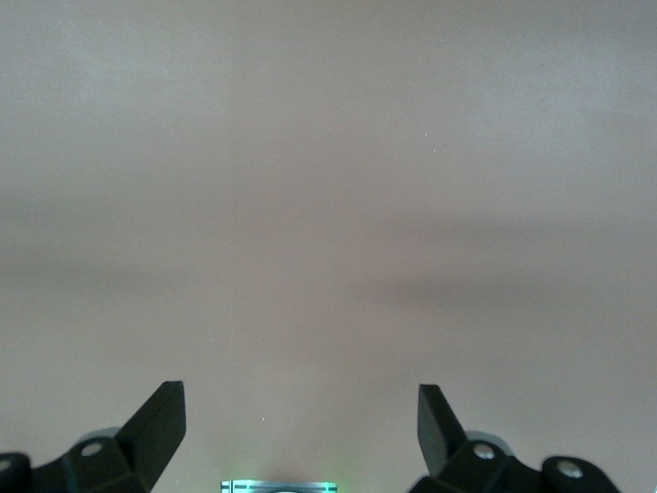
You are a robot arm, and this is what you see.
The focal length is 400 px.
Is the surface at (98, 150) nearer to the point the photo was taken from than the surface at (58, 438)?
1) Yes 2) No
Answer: 1)
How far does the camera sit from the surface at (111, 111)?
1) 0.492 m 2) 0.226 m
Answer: 1)
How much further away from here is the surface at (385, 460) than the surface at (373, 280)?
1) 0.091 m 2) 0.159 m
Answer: 1)
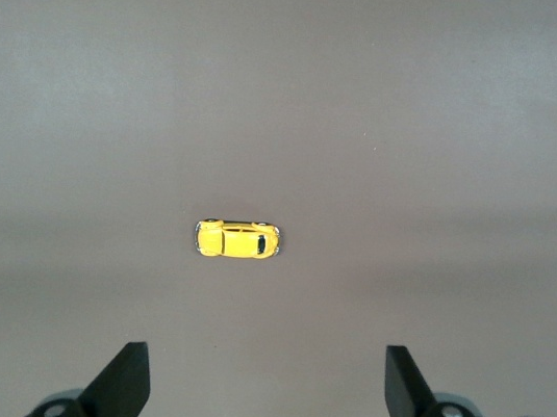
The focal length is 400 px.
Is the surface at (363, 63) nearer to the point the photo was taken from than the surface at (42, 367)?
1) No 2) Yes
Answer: 2)
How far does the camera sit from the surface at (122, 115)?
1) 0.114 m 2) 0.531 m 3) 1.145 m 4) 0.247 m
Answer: 2)
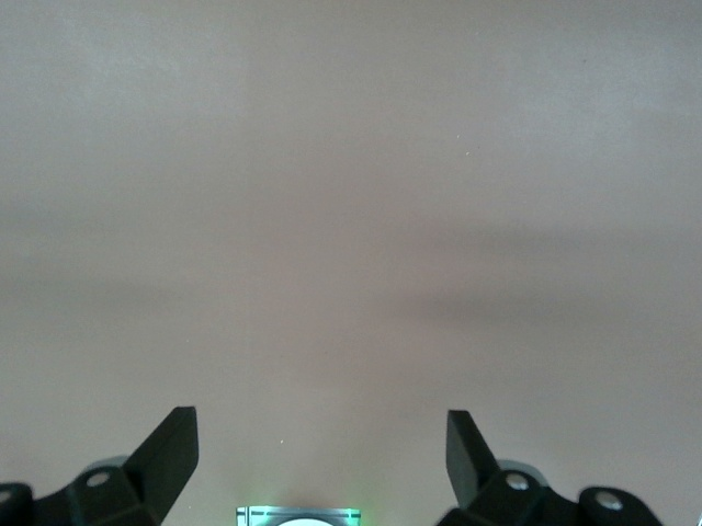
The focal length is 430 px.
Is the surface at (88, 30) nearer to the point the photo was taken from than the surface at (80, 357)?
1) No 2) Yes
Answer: 2)
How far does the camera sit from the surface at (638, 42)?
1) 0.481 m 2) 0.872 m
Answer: 1)
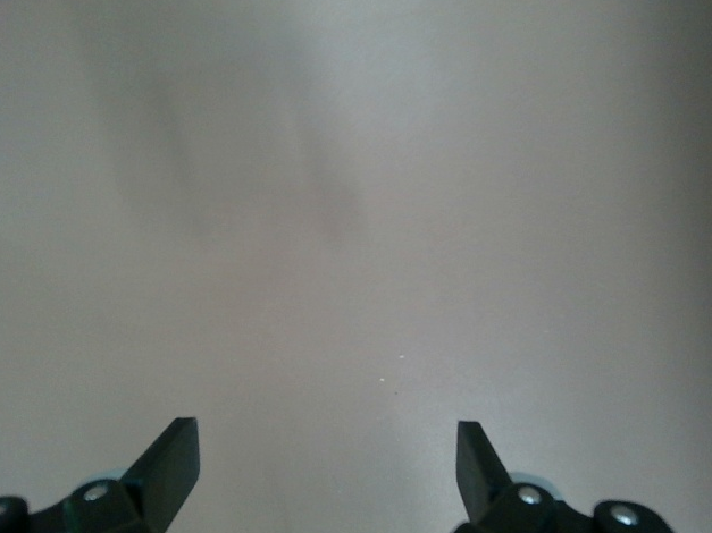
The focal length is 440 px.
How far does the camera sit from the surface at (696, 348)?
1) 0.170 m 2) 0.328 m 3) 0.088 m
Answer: 2)
